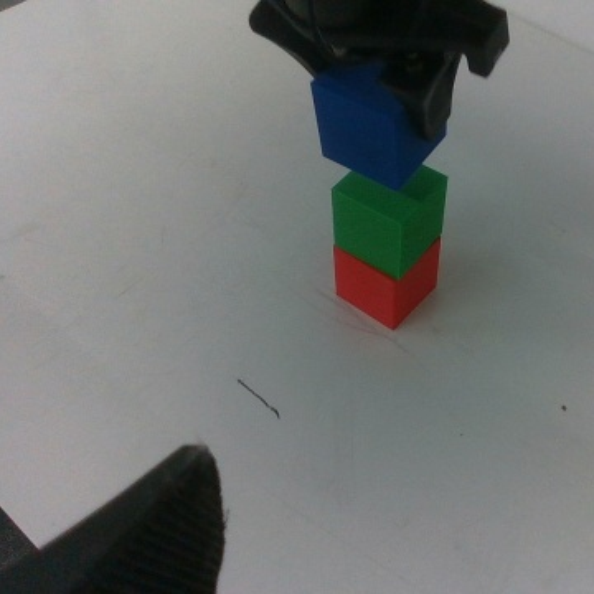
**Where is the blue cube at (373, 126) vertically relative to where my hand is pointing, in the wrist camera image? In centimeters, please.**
up 2.3 cm

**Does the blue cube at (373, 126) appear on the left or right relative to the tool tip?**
left

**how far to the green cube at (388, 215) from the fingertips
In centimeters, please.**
approx. 30.6 cm

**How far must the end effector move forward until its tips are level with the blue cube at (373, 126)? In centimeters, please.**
approx. 26.4 cm

